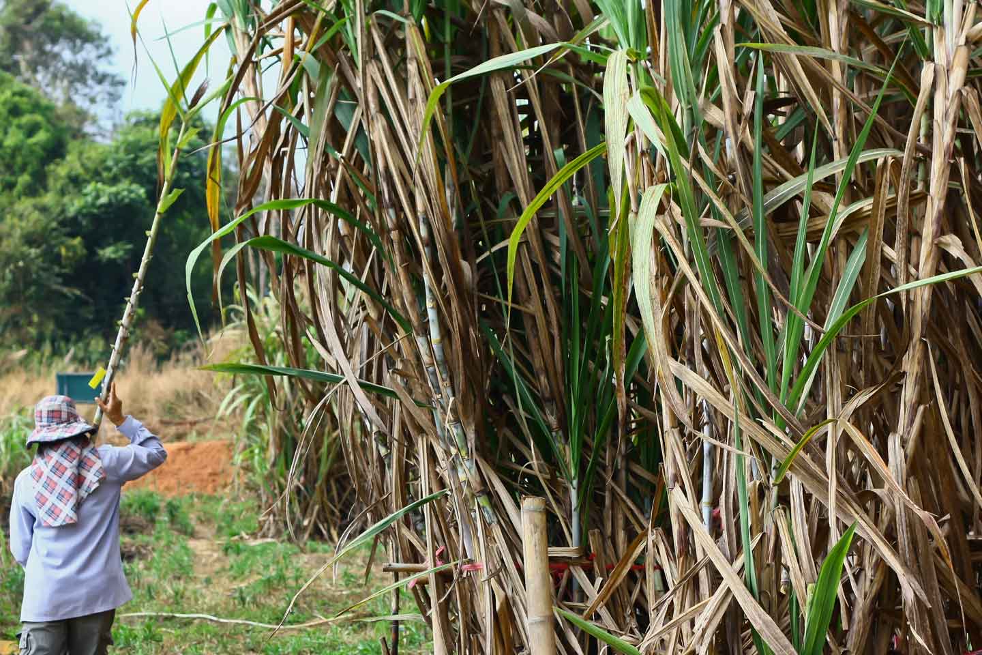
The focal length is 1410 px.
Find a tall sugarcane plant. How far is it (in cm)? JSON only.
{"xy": [167, 189], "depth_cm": 472.5}
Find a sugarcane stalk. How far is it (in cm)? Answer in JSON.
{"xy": [446, 385], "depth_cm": 404.8}
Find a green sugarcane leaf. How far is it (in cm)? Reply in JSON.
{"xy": [762, 235], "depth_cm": 348.0}
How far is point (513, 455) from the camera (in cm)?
434.1
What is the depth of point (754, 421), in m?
3.410
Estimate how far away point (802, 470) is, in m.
3.371
